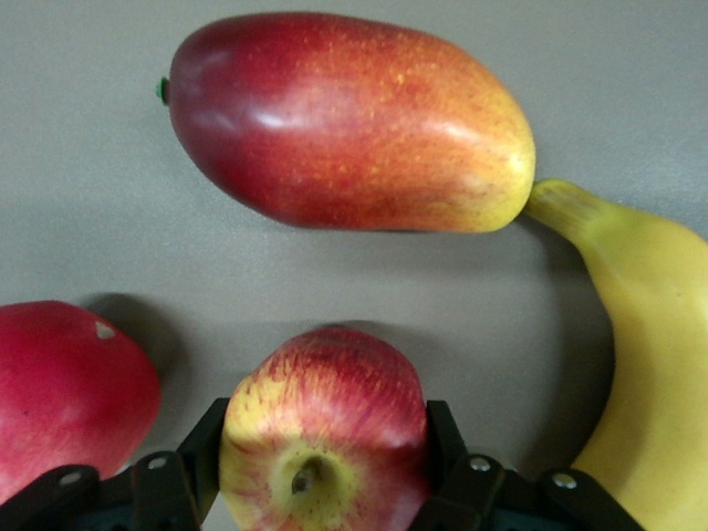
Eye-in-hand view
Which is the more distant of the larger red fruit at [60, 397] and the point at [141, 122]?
The point at [141, 122]
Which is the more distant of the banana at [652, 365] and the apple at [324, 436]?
The banana
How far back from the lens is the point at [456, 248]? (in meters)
0.174 m
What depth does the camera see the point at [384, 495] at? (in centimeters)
12.2 cm
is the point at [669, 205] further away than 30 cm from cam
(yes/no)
No
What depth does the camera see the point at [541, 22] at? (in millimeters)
160 mm
